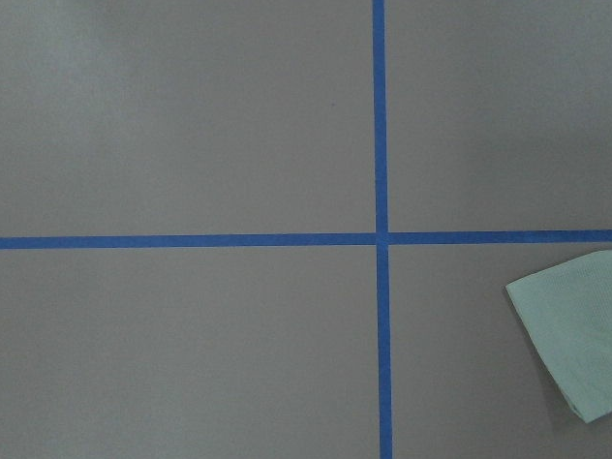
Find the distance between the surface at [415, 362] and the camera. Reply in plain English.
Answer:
The surface at [415, 362] sits 36.2 centimeters from the camera.
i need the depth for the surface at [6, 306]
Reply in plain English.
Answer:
The surface at [6, 306] sits 38.2 centimeters from the camera.
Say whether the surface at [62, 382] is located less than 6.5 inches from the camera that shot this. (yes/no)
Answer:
No.
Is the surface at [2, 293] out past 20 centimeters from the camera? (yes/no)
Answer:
Yes.
